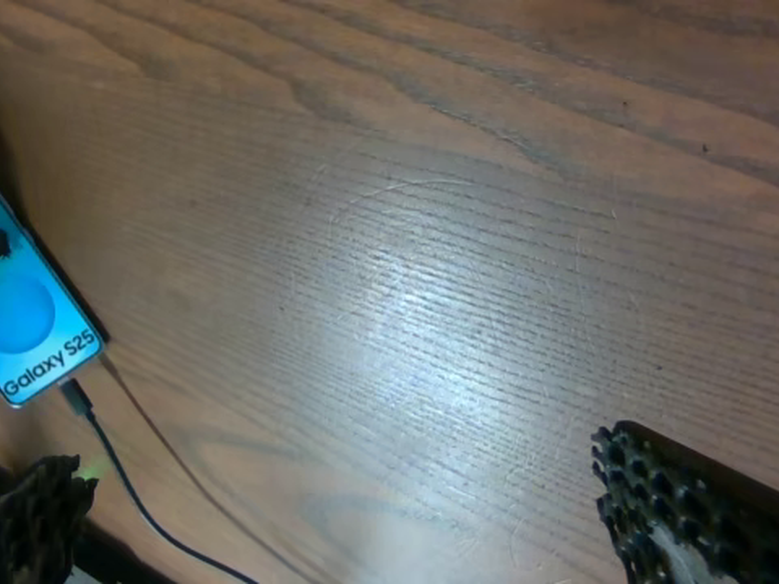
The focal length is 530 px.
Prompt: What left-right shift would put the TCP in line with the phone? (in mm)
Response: 189 left

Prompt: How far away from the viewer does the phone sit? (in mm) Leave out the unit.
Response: 319

